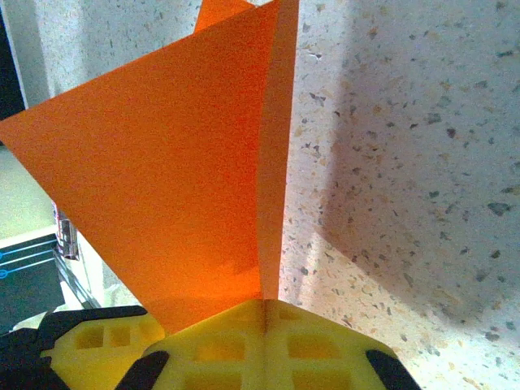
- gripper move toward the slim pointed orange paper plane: 2.7 cm left, 4.6 cm up and 1.0 cm forward.
